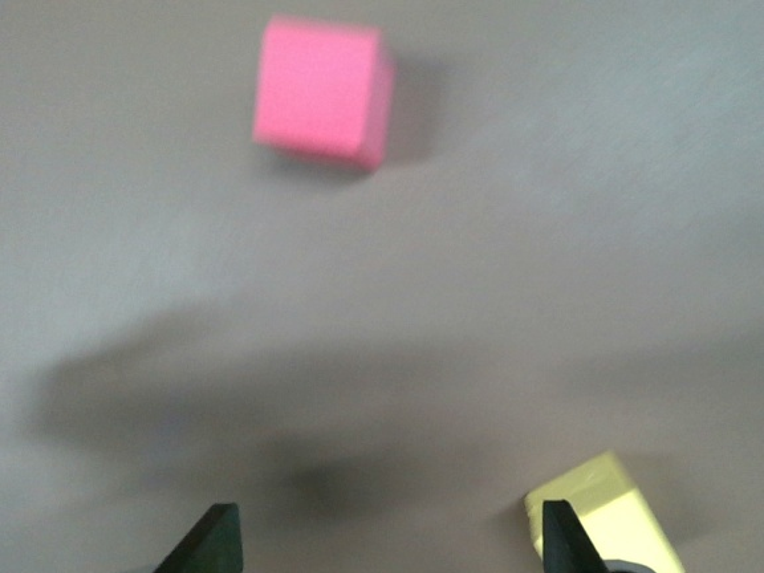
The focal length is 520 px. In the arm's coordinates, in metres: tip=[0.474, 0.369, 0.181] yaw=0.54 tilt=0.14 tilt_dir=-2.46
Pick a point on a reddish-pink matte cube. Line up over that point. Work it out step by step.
Reddish-pink matte cube: pixel (325, 73)
Where the gripper would land: (446, 371)
Gap right in the image ≈ -0.057 m
Gap up in the image ≈ 0.175 m
Image right, in the arm's axes = (cos(yaw), sin(yaw)) = (cos(0.54), sin(0.54)) = (0.858, 0.514)
Image up, in the arm's axes = (-sin(yaw), cos(yaw)) = (-0.514, 0.858)
Move = gap right * image right + gap up * image up = -0.057 * (0.858, 0.514) + 0.175 * (-0.514, 0.858) = (-0.139, 0.121) m
Target = tip + move = (0.474, 0.369) + (-0.139, 0.121) = (0.335, 0.490) m
Distance to move = sqrt((-0.139)^2 + 0.121^2) = 0.184 m
Already lined up (within 0.02 m)? 0.184 >= 0.02, so no
